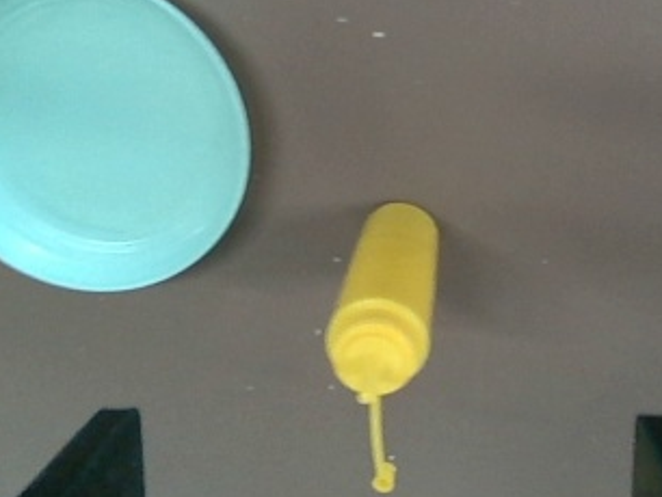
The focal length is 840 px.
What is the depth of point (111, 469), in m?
0.136
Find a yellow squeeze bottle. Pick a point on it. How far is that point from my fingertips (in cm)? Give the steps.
Where the fingertips would meet: at (396, 433), depth ≈ 16.4 cm
Yellow squeeze bottle: at (384, 299), depth ≈ 39.8 cm
Ahead = object depth − fingertip depth = 39.8 − 16.4 = 23.4 cm
Right of the fingertips ≈ -2.1 cm
Down from the fingertips ≈ 2.1 cm
Total distance = √(ahead² + right² + down²) = √(23.4² + (-2.1)² + 2.1²) = 23.6 cm
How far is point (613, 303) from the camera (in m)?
0.535
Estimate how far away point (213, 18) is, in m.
0.491
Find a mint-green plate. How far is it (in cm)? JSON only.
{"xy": [81, 128], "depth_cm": 50.9}
